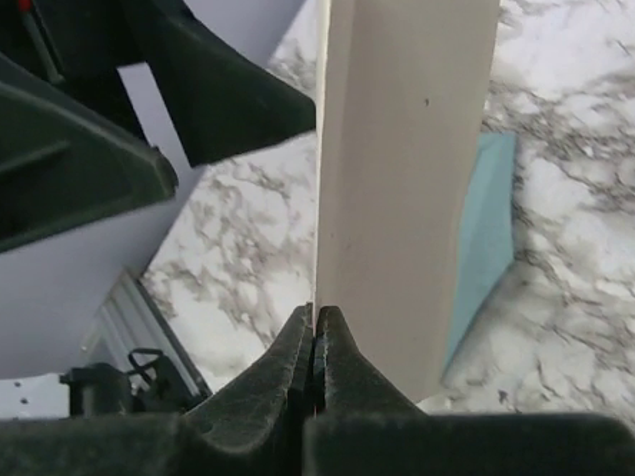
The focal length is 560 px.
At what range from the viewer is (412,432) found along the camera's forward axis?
3.3 cm

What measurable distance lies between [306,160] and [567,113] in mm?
292

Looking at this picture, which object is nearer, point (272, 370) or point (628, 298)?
point (272, 370)

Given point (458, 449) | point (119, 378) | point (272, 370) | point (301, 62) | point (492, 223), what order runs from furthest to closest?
point (301, 62)
point (119, 378)
point (492, 223)
point (272, 370)
point (458, 449)

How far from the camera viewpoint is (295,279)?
0.593 m

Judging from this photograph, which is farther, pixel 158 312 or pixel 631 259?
pixel 158 312

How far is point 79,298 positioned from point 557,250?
2.227ft

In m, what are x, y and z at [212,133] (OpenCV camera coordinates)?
(-0.045, -0.045, 0.244)

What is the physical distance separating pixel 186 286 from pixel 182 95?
1.663 ft

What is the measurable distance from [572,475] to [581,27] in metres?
0.508

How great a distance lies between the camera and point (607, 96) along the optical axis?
0.423 m

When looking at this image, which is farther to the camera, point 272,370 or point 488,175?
point 488,175

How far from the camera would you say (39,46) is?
20.8cm

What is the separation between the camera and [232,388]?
0.299 ft

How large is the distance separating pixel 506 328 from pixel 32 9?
36.1 cm

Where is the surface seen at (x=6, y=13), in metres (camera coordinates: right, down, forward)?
(-0.113, -0.082, 0.208)

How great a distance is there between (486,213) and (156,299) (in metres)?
0.480

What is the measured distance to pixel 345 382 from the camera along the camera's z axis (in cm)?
9.1

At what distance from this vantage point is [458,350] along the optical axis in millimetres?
442

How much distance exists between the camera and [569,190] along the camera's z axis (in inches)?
16.53

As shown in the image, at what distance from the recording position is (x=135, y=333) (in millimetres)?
767

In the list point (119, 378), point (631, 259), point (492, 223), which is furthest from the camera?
point (119, 378)

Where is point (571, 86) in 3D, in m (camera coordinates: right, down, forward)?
(0.206, -0.123, 0.445)
